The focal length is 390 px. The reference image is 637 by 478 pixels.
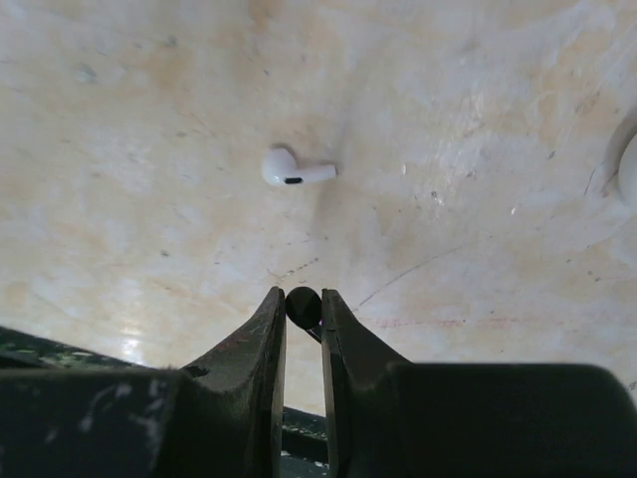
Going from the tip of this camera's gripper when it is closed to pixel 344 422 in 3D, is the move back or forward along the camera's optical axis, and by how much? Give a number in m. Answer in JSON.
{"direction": "back", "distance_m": 0.090}

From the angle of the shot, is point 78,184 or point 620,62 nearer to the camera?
point 620,62

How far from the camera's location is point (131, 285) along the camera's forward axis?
8.52 inches

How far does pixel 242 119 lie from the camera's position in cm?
17.2

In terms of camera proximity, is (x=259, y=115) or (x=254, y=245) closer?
(x=259, y=115)

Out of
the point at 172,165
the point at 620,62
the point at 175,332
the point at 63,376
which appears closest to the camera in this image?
the point at 63,376

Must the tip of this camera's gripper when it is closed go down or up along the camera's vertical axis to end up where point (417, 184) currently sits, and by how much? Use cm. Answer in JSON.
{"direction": "up", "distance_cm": 4.6}

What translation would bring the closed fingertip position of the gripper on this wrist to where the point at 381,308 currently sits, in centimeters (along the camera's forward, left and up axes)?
(5.7, -3.7, -1.5)

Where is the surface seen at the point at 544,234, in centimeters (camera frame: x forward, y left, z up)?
(17.9, -10.5, 0.4)

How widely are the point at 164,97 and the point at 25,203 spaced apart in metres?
0.101

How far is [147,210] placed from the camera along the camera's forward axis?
0.642ft

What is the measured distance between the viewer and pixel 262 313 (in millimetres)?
115

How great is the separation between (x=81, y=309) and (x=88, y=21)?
0.506ft

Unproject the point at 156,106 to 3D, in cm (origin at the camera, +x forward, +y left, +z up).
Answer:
(17.3, 7.2, 6.1)

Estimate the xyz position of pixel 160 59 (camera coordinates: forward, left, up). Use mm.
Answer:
(164, 67, 78)

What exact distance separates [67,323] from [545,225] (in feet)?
0.882

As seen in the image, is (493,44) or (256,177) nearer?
(493,44)

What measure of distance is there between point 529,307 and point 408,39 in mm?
140

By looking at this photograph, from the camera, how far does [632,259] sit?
0.590 ft

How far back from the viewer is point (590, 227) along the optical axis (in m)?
0.175

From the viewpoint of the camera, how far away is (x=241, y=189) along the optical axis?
0.186 metres

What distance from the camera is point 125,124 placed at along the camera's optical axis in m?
0.178

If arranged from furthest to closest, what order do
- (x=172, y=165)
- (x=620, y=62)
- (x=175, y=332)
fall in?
(x=175, y=332) → (x=172, y=165) → (x=620, y=62)

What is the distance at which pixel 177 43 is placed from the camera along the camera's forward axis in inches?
6.33

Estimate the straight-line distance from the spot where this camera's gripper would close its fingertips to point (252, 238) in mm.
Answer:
60

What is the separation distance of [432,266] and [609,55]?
109mm
